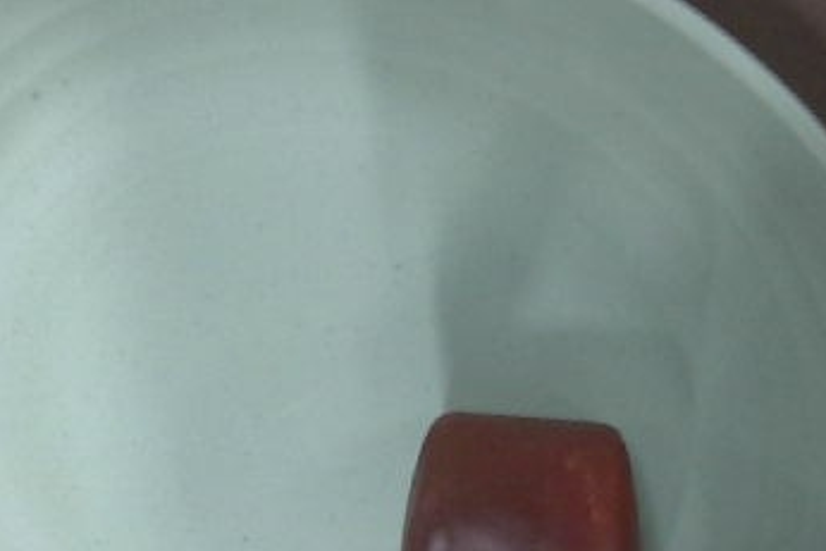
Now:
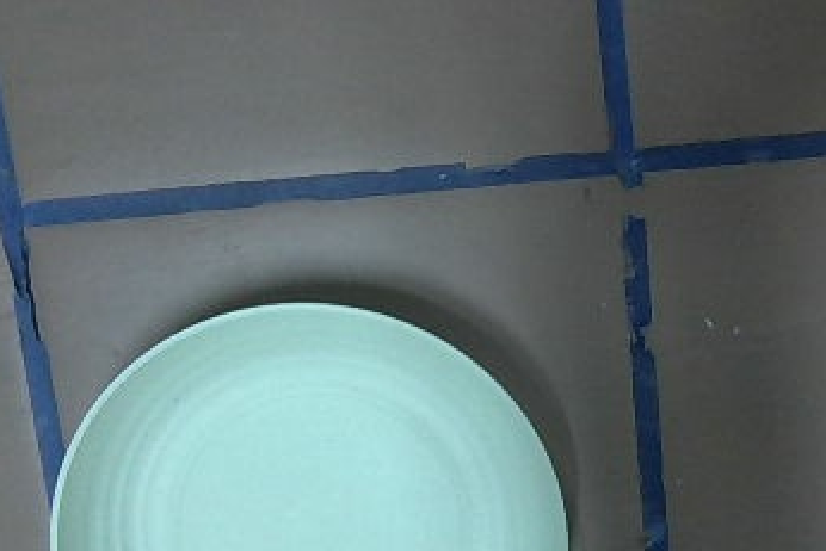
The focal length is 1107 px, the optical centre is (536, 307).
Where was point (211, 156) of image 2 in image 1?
out of view
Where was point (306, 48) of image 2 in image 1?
out of view
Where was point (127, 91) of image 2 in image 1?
out of view
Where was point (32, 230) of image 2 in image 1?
out of view
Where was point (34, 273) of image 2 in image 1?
out of view
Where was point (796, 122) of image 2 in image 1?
out of view
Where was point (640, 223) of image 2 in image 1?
out of view
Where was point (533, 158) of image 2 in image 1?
out of view
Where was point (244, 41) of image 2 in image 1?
out of view
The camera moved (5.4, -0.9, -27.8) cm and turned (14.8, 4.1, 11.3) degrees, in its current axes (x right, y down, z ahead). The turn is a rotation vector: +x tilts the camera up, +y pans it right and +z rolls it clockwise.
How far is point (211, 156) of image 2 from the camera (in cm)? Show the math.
Match in image 1: out of view, so can't triangulate
Estimated depth ≈ 43.3 cm
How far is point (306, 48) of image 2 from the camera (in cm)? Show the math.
Match in image 1: out of view, so can't triangulate
Estimated depth ≈ 42.7 cm
